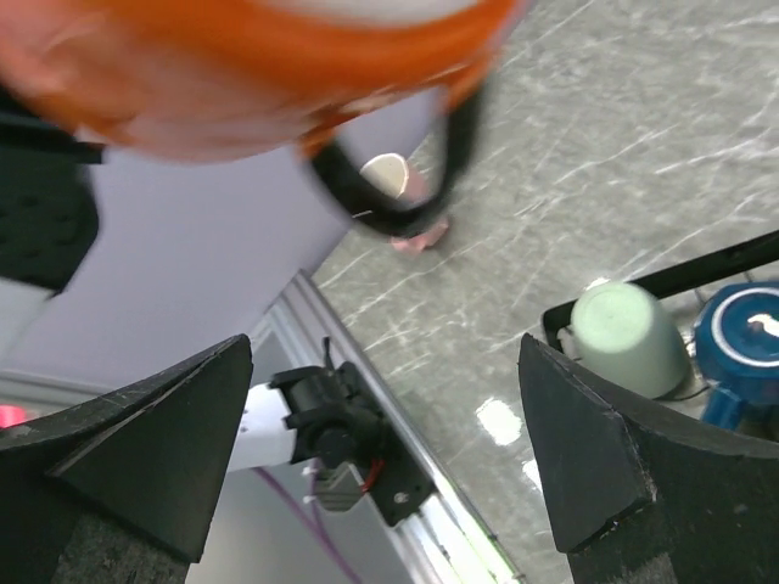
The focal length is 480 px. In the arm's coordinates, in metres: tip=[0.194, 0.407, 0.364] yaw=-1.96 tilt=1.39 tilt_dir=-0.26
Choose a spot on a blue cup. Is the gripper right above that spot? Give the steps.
Blue cup: at (737, 327)
Spot straight below the gripper: (637, 463)
Offset right in the picture: about 0.096 m
Offset up in the picture: about 0.056 m
Picture right, in the arm's axes = (cos(yaw), sin(yaw)) = (cos(-1.96), sin(-1.96)) = (-0.379, -0.925)
Picture up, in the arm's axes = (-sin(yaw), cos(yaw)) = (0.925, -0.379)
Move = offset right * picture right + offset up * picture up = 0.096 * (-0.379, -0.925) + 0.056 * (0.925, -0.379) = (0.015, -0.110) m
Target = tip + move = (0.194, 0.407) + (0.015, -0.110) = (0.209, 0.297) m
Distance to move = sqrt(0.015^2 + (-0.110)^2) = 0.111 m
Lined up (within 0.02 m)? 0.111 >= 0.02, so no
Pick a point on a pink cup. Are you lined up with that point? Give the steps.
Pink cup: at (387, 170)
Spot straight below the gripper: (637, 463)
Offset right in the picture: about -0.181 m
Offset up in the picture: about 0.327 m
Picture right, in the arm's axes = (cos(yaw), sin(yaw)) = (cos(-1.96), sin(-1.96)) = (-0.379, -0.925)
Picture up, in the arm's axes = (-sin(yaw), cos(yaw)) = (0.925, -0.379)
Move = offset right * picture right + offset up * picture up = -0.181 * (-0.379, -0.925) + 0.327 * (0.925, -0.379) = (0.371, 0.043) m
Target = tip + move = (0.194, 0.407) + (0.371, 0.043) = (0.565, 0.450) m
Distance to move = sqrt(0.371^2 + 0.043^2) = 0.373 m
Lined up (within 0.02 m)? 0.373 >= 0.02, so no
